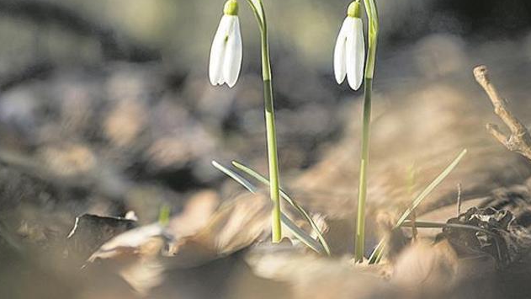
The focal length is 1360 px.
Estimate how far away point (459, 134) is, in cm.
48.4
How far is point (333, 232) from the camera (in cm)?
46.7
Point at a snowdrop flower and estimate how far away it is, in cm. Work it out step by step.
Position in the image: (350, 48)
Edges: (348, 85), (355, 0)
Size in pixels = √((355 − 348)² + (85 − 0)²) = 85 px
Actual size ≈ 2.9 cm
Distance from the camera = focal length × actual size / size in pixels = 1360 × 2.9 / 85 = 46.4 cm
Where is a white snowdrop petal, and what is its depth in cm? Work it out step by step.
Position in the image: (354, 53)
Edges: (354, 18), (354, 89)
Size in pixels = 89 − 18 = 71 px
Actual size ≈ 2.4 cm
Distance from the camera = focal length × actual size / size in pixels = 1360 × 2.4 / 71 = 46.0 cm
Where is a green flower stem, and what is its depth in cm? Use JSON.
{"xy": [367, 104], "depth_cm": 45.9}
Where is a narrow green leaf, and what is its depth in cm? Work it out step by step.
Position in the image: (416, 204)
Edges: (369, 263), (465, 148)
Size in pixels = √((465 − 369)² + (263 − 148)²) = 150 px
Actual size ≈ 5.1 cm
Distance from the camera = focal length × actual size / size in pixels = 1360 × 5.1 / 150 = 46.2 cm
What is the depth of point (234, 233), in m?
0.475
